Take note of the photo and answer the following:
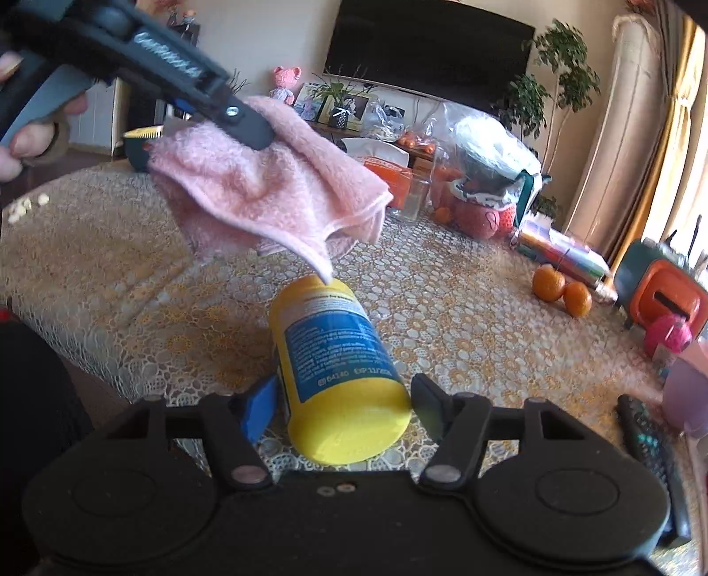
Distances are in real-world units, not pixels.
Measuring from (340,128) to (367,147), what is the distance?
144.6 cm

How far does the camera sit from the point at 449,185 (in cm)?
54.3

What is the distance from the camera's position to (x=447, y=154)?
510mm

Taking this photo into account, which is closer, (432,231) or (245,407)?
(245,407)

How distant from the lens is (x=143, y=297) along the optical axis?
0.780 ft

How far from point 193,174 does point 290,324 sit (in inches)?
3.44

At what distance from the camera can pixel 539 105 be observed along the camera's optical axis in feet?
4.15

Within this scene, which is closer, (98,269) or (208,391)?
(208,391)

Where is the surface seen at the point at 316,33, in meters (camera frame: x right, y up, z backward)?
(-0.206, 1.767, -1.611)

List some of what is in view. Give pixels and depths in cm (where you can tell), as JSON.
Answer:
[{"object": "yellow container", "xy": [336, 354], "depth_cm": 13.0}, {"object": "pink cloth", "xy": [265, 191]}]

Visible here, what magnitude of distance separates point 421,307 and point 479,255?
0.23 meters

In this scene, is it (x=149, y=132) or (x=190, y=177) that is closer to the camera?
(x=190, y=177)

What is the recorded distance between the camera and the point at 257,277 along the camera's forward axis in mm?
300

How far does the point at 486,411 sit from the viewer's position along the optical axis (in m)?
0.08

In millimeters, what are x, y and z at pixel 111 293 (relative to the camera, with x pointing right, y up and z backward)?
(-204, 9, -232)

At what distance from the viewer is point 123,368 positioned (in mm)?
183

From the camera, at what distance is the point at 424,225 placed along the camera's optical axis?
1.758ft

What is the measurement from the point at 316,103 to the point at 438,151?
169.0 centimetres
